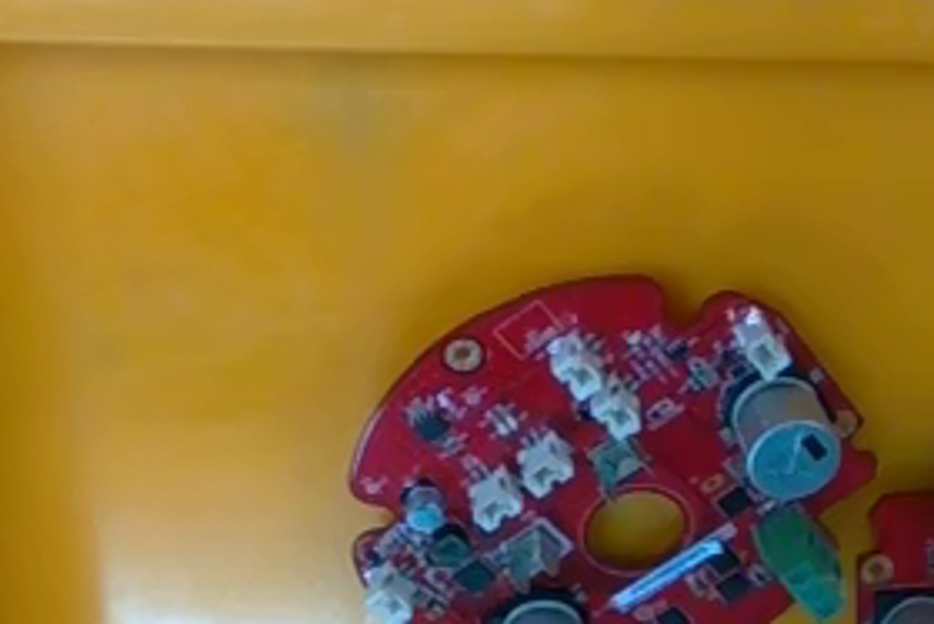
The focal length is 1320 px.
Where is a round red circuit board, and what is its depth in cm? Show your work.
Location: (512, 448)
Opposite edges: (368, 583), (831, 384)
Apparent size = √((831 − 368)² + (583 − 384)²) = 504 px
Actual size ≈ 9.1 cm
Depth = focal length × actual size / apparent size = 1320 × 9.1 / 504 = 23.8 cm
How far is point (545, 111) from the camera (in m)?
0.22
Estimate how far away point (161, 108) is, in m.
0.22
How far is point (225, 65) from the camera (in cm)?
21.4
